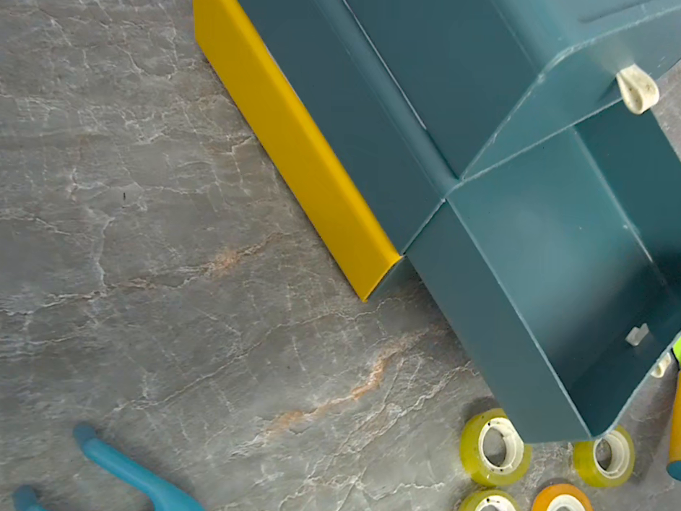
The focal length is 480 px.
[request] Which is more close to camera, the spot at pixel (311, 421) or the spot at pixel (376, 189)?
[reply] The spot at pixel (376, 189) is closer.
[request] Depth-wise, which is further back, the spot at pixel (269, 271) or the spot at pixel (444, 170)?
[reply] Probably the spot at pixel (269, 271).
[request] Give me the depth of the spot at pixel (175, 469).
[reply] The camera is 284 millimetres from the spot at pixel (175, 469).
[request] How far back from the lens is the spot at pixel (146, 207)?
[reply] Depth: 337 millimetres.
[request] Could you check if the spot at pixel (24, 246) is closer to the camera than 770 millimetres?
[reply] Yes
